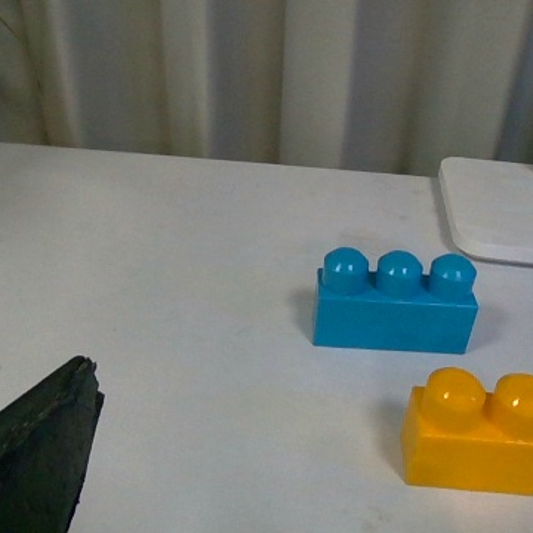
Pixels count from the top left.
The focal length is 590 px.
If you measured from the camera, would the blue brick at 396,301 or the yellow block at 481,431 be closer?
the yellow block
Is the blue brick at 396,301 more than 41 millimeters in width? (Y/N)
Y
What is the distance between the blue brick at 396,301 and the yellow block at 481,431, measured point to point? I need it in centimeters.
10.1 centimeters
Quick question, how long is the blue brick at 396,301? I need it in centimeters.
9.7 centimeters
